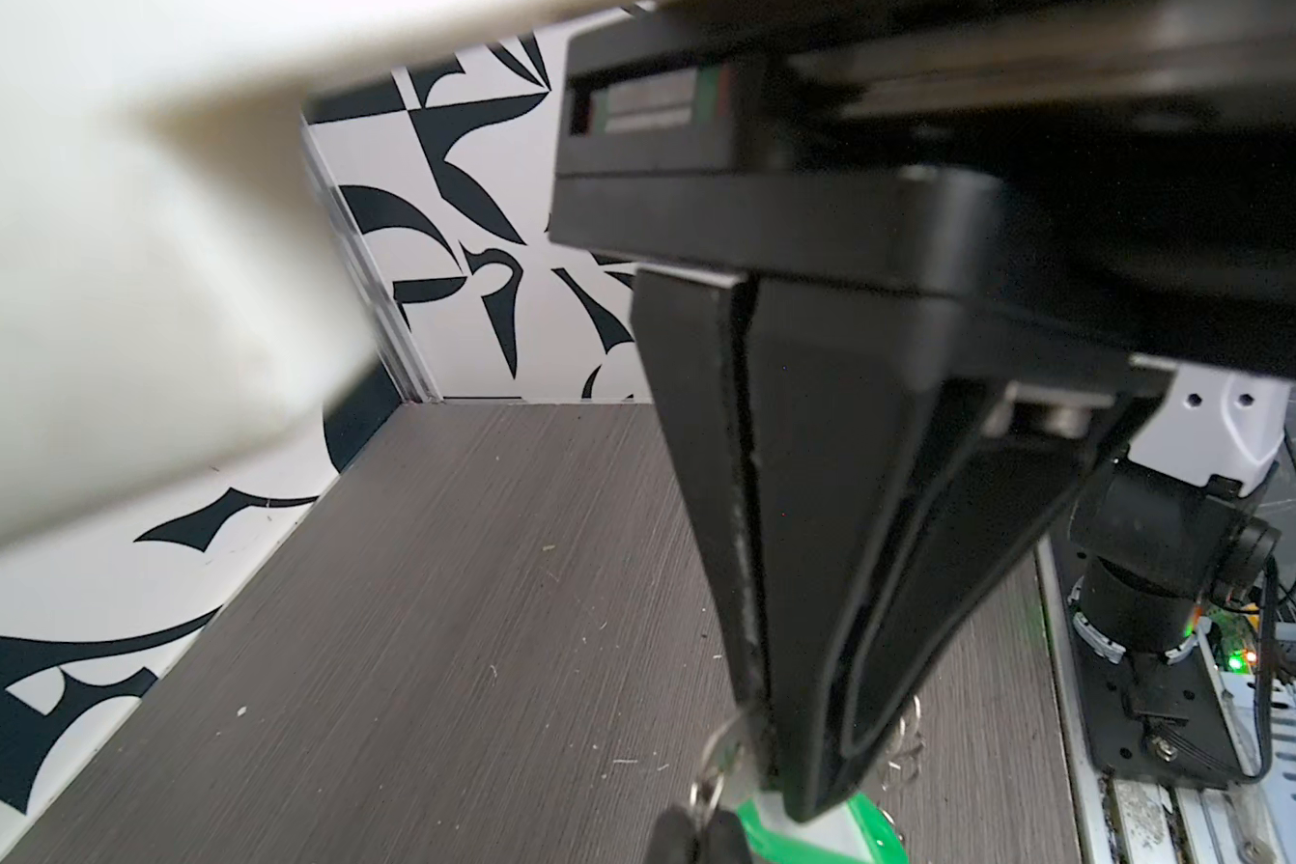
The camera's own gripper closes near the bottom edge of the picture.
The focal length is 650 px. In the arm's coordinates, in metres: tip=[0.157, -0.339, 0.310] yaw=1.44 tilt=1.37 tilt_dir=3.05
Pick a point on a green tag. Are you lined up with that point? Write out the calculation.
Green tag: at (845, 844)
Spot straight below the gripper: below the picture
Error right in the picture ~ 0.024 m
Error up in the picture ~ 0.010 m
Picture right, in the arm's axes = (cos(yaw), sin(yaw)) = (cos(1.44), sin(1.44)) = (0.130, 0.991)
Picture up, in the arm's axes = (-sin(yaw), cos(yaw)) = (-0.991, 0.130)
Move = error right * picture right + error up * picture up = 0.024 * (0.130, 0.991) + 0.010 * (-0.991, 0.130) = (-0.007, 0.025) m
Target = tip + move = (0.157, -0.339) + (-0.007, 0.025) = (0.150, -0.314) m
Distance to move = sqrt((-0.007)**2 + 0.025**2) = 0.026 m
Lined up (within 0.02 m)? 0.026 >= 0.02, so no
